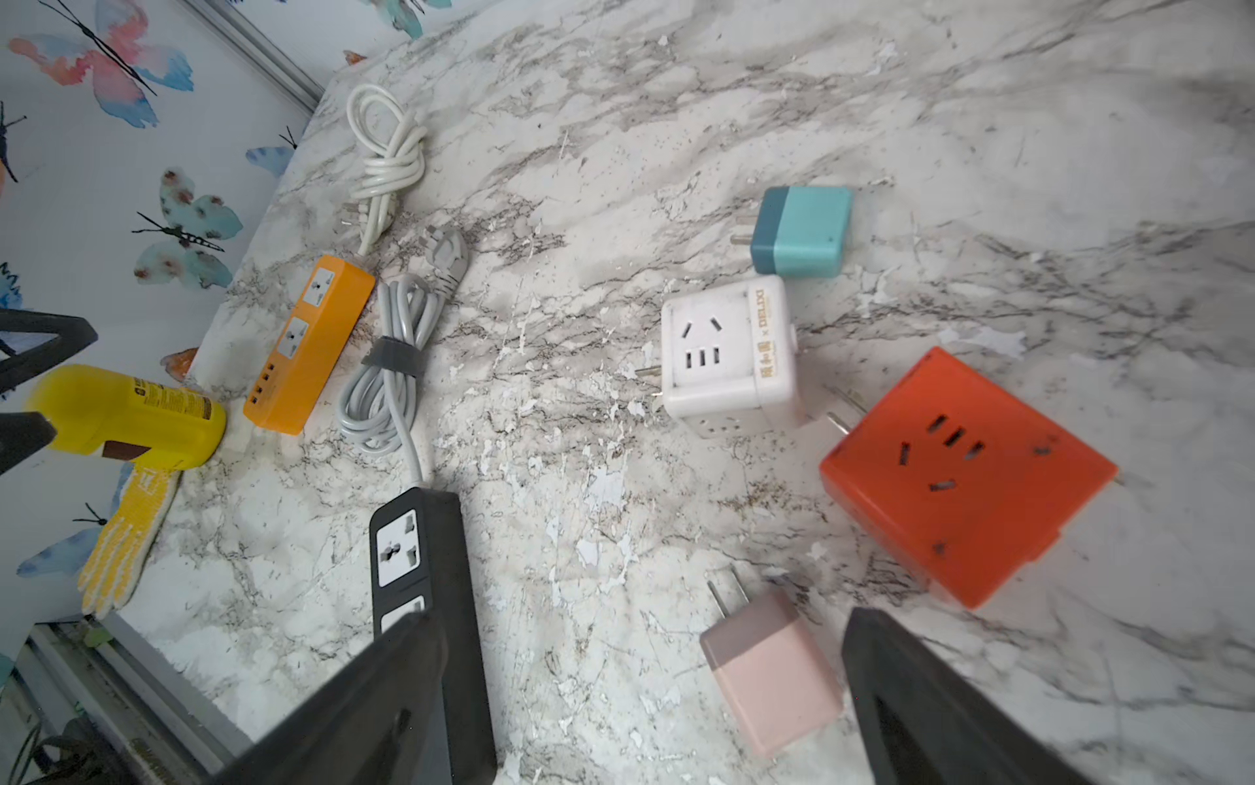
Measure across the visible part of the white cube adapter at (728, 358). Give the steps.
Physical size ≈ 5.8 cm
Edge pixels: (661, 368), (796, 349)
Size in the image = sqrt((796 - 661)^2 + (368 - 349)^2) = 136 px
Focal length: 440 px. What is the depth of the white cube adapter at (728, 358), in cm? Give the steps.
Depth = focal length * physical size / size in the image = 440 * 5.8 / 136 = 18.8 cm
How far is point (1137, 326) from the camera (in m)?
0.181
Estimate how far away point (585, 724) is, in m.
0.224
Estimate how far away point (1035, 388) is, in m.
0.189
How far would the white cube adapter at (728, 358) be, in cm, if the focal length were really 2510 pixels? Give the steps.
Depth = focal length * physical size / size in the image = 2510 * 5.8 / 136 = 107.0 cm
